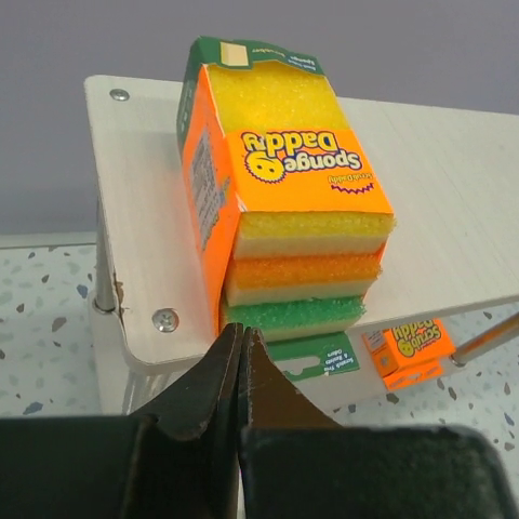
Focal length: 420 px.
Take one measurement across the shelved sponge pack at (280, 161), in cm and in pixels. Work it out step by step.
Real size ≈ 15.2 cm
Edges: (257, 42), (315, 333)
Size in the image = √((315 - 257)² + (333 - 42)²) = 297 px
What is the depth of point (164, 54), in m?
0.423
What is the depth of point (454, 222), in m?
0.307
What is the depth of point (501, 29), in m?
0.523
